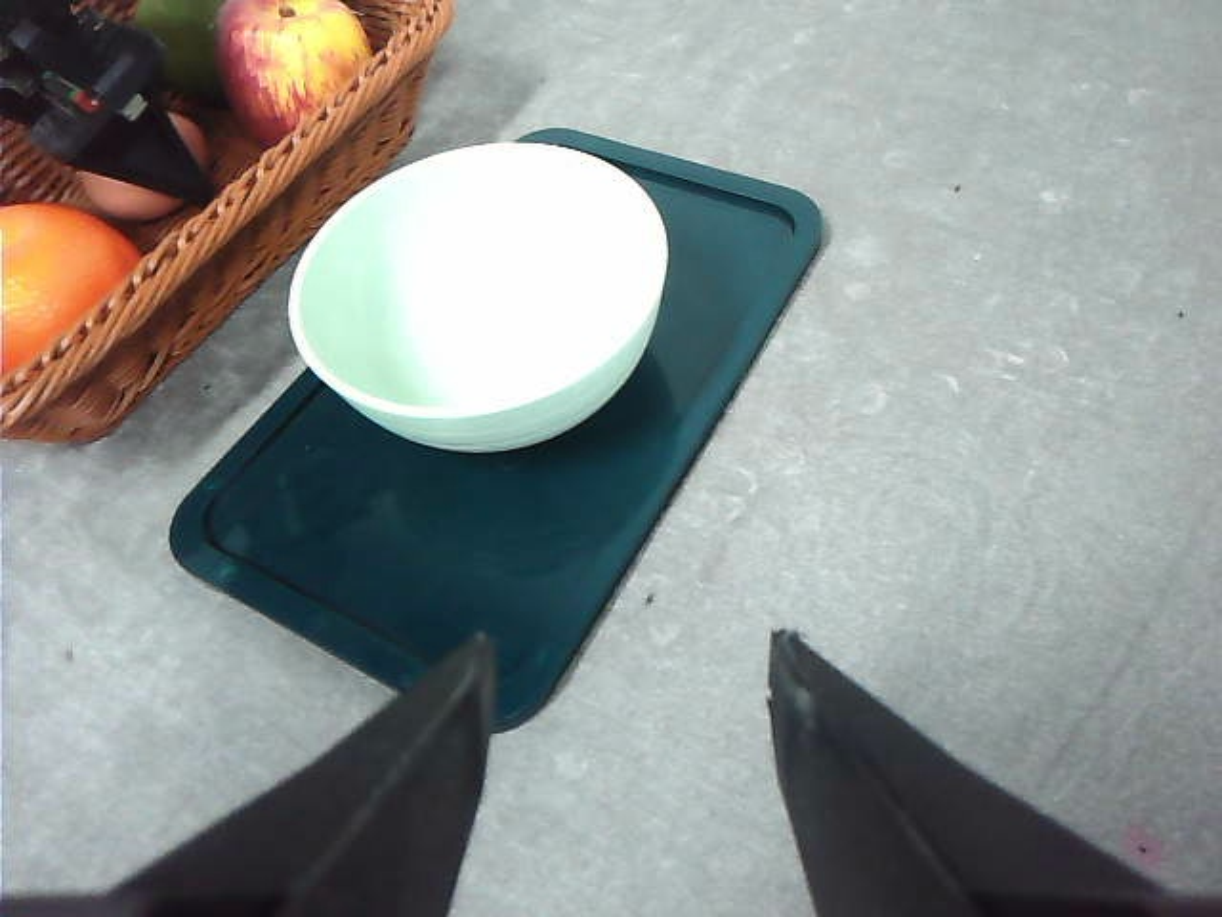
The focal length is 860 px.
Input: Give me the width of the bowl, please.
Output: Approximately 13 centimeters.
Input: What depth does the camera see the egg at?
Output: Approximately 39 centimeters.
